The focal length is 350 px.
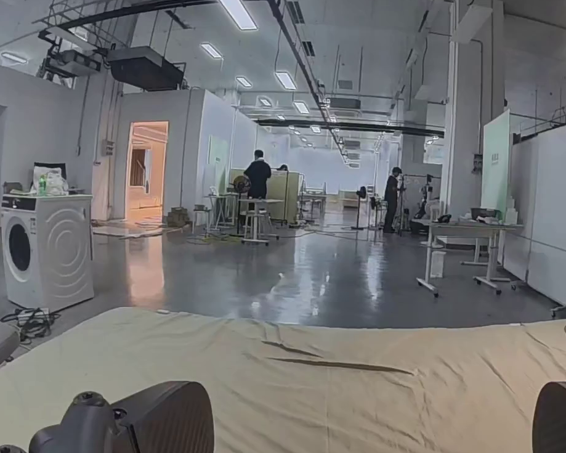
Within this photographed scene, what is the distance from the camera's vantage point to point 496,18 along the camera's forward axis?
5.163 meters

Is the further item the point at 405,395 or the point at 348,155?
the point at 348,155

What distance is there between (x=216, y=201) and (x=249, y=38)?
3.495 metres

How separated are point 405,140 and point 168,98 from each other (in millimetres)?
5306

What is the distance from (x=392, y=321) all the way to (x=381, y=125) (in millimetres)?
5684

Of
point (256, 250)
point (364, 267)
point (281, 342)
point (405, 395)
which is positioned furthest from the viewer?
point (256, 250)

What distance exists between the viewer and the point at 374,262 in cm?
472.7

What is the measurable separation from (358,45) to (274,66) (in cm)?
196.1

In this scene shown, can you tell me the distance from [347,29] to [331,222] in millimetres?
4344

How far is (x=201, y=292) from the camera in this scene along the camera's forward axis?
326.3cm

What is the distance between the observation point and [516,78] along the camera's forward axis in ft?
19.085

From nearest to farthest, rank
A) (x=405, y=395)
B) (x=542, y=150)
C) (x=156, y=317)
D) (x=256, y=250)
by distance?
(x=405, y=395) < (x=156, y=317) < (x=542, y=150) < (x=256, y=250)

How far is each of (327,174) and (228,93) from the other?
3134 mm

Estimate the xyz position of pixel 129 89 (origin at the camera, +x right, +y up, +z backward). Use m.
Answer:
(-3.788, 3.107, -7.550)

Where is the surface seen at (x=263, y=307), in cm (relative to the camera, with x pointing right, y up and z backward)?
(-17.6, -67.4, -292.7)

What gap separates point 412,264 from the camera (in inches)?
181.58

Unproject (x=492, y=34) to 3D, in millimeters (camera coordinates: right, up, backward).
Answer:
(3834, 3832, -5261)

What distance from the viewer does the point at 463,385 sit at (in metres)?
0.753

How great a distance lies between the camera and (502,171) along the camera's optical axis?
363.4 cm

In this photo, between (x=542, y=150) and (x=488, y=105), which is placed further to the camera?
(x=488, y=105)

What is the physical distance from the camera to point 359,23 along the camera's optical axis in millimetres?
6770

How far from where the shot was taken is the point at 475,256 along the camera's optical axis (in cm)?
491.0

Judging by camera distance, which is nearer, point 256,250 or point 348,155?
point 256,250
